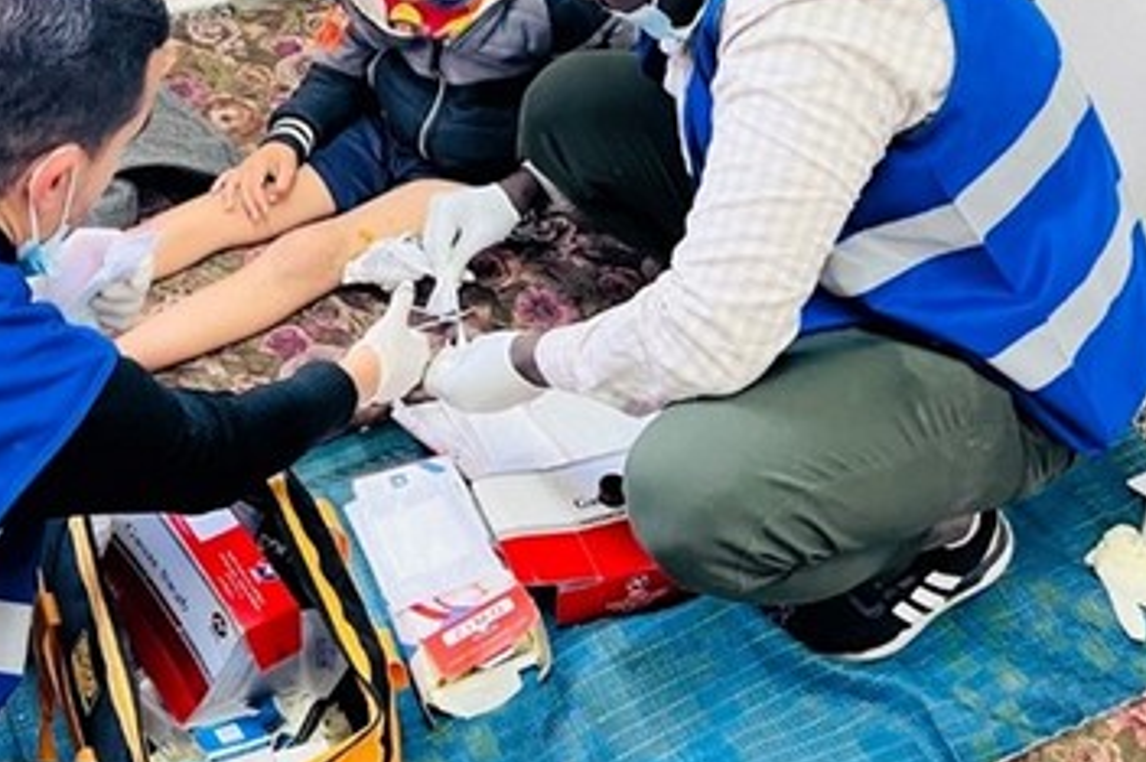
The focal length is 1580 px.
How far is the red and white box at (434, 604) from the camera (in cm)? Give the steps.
Edge pixels: (397, 465), (498, 709)
Real span ≈ 26.2 cm
Span in pixels = √((498 − 397)² + (709 − 465)²) = 264 px
Distance from the camera = focal length × real span ÷ span in pixels = 1580 × 26.2 ÷ 264 = 156.8 cm
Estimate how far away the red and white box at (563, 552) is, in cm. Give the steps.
Edge pixels: (470, 481), (682, 596)
Real span ≈ 24.9 cm
Span in pixels = √((682 − 470)² + (596 − 481)²) = 241 px
Distance from the camera = focal length × real span ÷ span in pixels = 1580 × 24.9 ÷ 241 = 163.2 cm
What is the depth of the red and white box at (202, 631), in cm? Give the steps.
Edge pixels: (115, 516), (230, 716)
Real span ≈ 20.9 cm
Span in pixels = √((230 − 115)² + (716 − 516)²) = 231 px
Distance from the camera = focal length × real span ÷ span in pixels = 1580 × 20.9 ÷ 231 = 143.0 cm
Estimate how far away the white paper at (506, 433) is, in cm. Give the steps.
Edge pixels: (405, 429), (649, 420)
Real span ≈ 26.8 cm
Span in pixels = √((649 − 405)² + (429 − 420)²) = 244 px
Distance from the camera = focal length × real span ÷ span in pixels = 1580 × 26.8 ÷ 244 = 173.5 cm
